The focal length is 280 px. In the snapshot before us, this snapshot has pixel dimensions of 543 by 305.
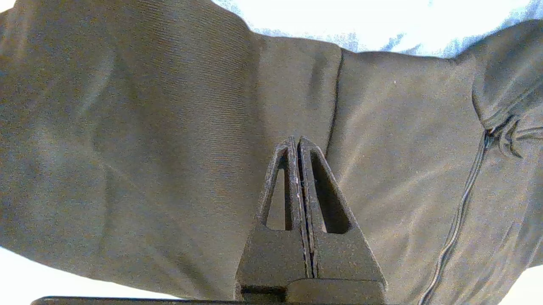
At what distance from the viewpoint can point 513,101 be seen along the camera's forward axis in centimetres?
29.9

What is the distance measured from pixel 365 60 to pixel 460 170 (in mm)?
212

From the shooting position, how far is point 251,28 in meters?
0.18

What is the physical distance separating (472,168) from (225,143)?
0.32m

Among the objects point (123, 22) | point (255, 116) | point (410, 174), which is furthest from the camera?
point (410, 174)

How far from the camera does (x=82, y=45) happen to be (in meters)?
0.14

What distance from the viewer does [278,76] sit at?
0.19 metres

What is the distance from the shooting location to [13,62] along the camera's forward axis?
133 mm

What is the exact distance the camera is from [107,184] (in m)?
0.16

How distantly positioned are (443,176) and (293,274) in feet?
1.03

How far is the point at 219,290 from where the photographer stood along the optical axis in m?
0.21

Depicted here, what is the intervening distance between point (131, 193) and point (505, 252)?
1.815 feet

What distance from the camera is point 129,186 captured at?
16.8cm

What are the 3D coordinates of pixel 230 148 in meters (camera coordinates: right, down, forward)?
(-0.028, -0.006, 0.184)

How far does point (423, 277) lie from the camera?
13.95 inches

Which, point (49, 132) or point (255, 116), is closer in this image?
point (49, 132)

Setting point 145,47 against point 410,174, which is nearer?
point 145,47

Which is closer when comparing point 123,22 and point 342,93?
point 123,22

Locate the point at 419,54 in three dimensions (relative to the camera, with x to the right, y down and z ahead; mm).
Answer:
(138, -95, 255)

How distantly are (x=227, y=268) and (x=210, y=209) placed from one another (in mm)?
53

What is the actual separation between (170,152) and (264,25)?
10.5 cm

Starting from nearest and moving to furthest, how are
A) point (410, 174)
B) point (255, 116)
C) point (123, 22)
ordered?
point (123, 22) → point (255, 116) → point (410, 174)

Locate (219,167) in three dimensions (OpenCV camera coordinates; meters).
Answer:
(-0.035, 0.008, 0.184)
